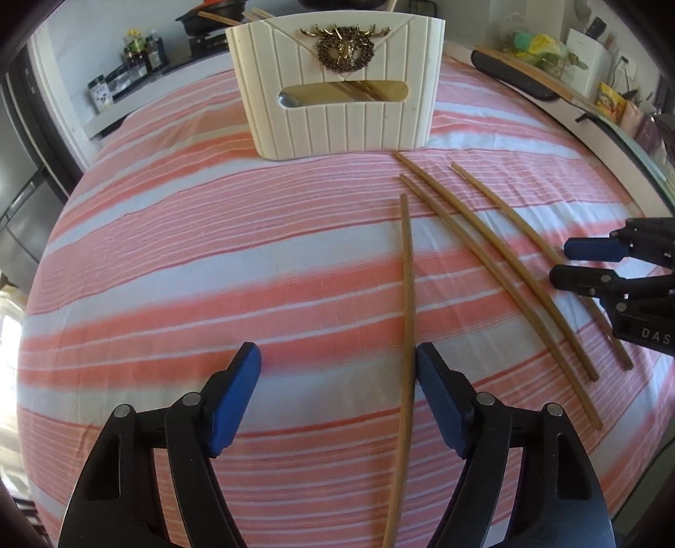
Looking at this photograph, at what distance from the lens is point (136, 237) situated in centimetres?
17.0

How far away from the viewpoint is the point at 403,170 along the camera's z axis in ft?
0.619

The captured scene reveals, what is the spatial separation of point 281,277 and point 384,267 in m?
0.058

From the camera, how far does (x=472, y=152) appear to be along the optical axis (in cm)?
20.5

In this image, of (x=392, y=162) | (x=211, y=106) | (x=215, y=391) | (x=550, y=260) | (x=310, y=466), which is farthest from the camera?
(x=211, y=106)

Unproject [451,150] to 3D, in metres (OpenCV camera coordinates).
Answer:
(0.109, -0.120, 0.206)

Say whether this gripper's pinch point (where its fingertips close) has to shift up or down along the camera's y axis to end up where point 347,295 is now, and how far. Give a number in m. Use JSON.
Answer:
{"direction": "up", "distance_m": 0.026}

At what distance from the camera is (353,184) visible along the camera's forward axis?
181 millimetres

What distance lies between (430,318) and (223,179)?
0.624 ft

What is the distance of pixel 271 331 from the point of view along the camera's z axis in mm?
129

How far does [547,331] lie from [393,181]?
0.489ft

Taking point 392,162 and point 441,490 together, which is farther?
point 392,162

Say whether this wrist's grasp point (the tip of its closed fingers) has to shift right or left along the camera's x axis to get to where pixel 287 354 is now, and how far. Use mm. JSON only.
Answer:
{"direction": "left", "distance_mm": 23}

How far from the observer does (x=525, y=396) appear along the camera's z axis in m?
0.101

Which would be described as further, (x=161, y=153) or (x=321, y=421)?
(x=161, y=153)

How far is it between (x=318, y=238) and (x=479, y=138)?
0.709 ft

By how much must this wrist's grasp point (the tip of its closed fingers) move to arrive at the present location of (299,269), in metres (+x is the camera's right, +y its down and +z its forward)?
(-0.020, -0.040, 0.017)

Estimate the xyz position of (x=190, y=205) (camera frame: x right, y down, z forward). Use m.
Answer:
(-0.118, -0.060, 0.182)

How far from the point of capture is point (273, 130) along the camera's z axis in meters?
0.178

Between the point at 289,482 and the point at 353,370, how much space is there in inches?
2.51

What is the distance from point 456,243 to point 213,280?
152mm

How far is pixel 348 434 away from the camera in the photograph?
103 millimetres

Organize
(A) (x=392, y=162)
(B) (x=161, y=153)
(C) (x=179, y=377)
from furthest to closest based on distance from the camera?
(B) (x=161, y=153) → (A) (x=392, y=162) → (C) (x=179, y=377)

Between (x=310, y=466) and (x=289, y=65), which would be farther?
(x=289, y=65)

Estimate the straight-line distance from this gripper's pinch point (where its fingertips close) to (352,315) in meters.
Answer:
0.019

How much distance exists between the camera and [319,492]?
0.088 m

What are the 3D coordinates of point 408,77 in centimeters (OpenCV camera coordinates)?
(5.4, -14.8, 14.4)
